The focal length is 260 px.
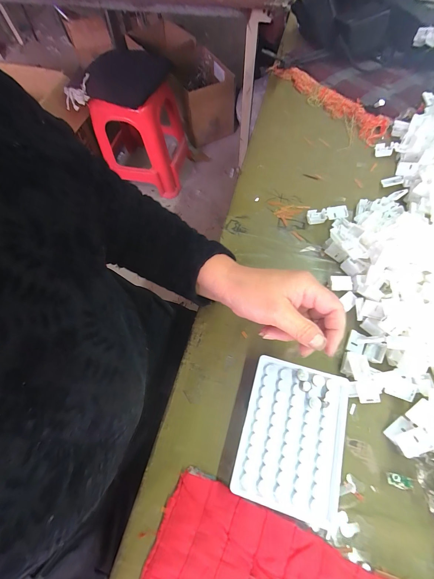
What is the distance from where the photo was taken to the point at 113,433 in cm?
19.7

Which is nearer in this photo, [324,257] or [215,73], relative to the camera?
[324,257]

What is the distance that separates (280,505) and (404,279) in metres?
0.281

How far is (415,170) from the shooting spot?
392 mm

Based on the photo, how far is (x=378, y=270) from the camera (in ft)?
1.037

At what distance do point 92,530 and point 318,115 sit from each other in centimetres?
74.9

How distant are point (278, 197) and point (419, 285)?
227mm

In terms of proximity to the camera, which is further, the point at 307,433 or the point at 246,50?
the point at 246,50

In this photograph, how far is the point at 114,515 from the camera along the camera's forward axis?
1.135ft

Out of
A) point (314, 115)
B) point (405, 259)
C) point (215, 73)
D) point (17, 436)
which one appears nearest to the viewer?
point (17, 436)

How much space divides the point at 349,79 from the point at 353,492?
2.182 feet

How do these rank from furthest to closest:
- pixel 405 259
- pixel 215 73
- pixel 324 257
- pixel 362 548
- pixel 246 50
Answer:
pixel 215 73
pixel 246 50
pixel 324 257
pixel 405 259
pixel 362 548

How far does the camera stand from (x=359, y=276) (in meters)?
0.337

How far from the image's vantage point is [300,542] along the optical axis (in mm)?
236

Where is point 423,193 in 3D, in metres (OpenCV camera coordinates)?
(0.286, -0.132, 0.362)

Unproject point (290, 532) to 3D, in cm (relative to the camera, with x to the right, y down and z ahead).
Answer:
(6.7, 22.2, 23.9)

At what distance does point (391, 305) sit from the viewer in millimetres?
299

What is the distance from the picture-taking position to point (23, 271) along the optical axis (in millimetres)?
166

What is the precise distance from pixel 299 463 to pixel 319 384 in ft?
0.249

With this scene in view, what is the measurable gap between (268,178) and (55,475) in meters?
0.450

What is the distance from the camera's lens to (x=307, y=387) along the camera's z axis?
27.3 centimetres

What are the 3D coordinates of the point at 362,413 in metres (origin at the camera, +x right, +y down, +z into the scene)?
(0.159, 0.135, 0.286)

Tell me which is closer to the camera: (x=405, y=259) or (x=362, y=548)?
(x=362, y=548)
